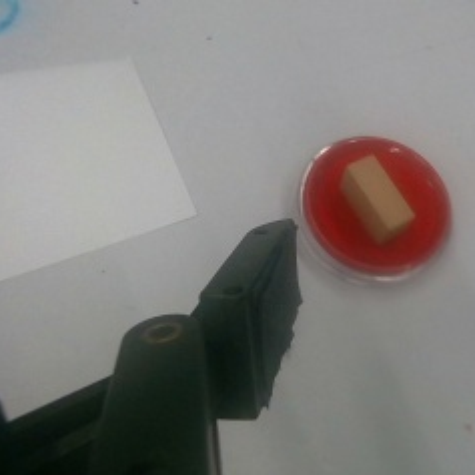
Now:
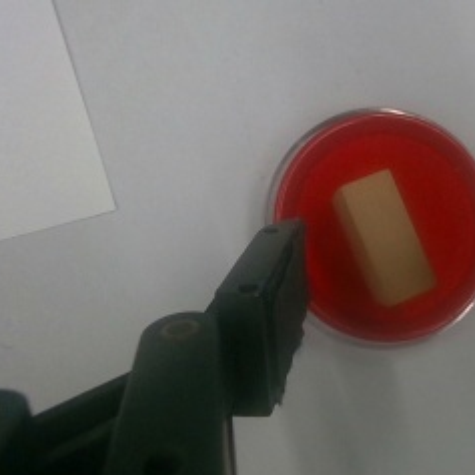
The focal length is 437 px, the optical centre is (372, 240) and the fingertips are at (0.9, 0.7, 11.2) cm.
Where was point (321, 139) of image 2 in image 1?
[327, 152]
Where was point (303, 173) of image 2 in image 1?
[319, 171]
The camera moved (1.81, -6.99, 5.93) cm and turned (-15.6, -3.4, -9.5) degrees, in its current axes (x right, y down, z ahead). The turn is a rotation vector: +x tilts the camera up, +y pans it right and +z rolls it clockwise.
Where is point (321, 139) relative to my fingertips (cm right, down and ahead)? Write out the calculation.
In image 1: (327, 152)
Lens distortion: small
Without the rotation = (327, 152) rotated by (15.6, 3.4, 9.5) degrees = (377, 14)
Disparity in y = 14 − 139 = -125 px
Pixels from centre = 14 − 240 = -226 px
Depth = (focal length × move down − pixels from centre × move ahead) / disparity = (437 × (-6.99) − (-226) × 5.93) / (-125) = (-3054.63 − (-1340.18)) / (-125) = -1714.45 / (-125) = 13.7 cm
Right of the camera = (x − centre x) × depth / focal length = (321 − 372) × 13.7 / 437 = -1.6 cm
Down from the camera = (y − centre y) × depth / focal length = (139 − 240) × 13.7 / 437 = -3.2 cm
Offset = (right, down, depth) − fingertips = (-1.6, -3.2, 13.7) − (0.9, 0.7, 11.2) = (-2.5, -3.9, 2.5) cm
Between the fingers? no
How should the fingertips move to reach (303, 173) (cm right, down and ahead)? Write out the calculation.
In image 1: (319, 171)
Lens distortion: small
Without the rotation = (319, 171) rotated by (15.6, 3.4, 9.5) degrees = (365, 35)
Disparity in y = 35 − 173 = -138 px
Pixels from centre = 35 − 240 = -205 px
Depth = (focal length × move down − pixels from centre × move ahead) / disparity = (437 × (-6.99) − (-205) × 5.93) / (-138) = (-3054.63 − (-1215.65)) / (-138) = -1838.98 / (-138) = 13.3 cm
Right of the camera = (x − centre x) × depth / focal length = (303 − 372) × 13.3 / 437 = -2.1 cm
Down from the camera = (y − centre y) × depth / focal length = (173 − 240) × 13.3 / 437 = -2.0 cm
Offset = (right, down, depth) − fingertips = (-2.1, -2.0, 13.3) − (0.9, 0.7, 11.2) = (-3.0, -2.7, 2.1) cm
Between the fingers? no
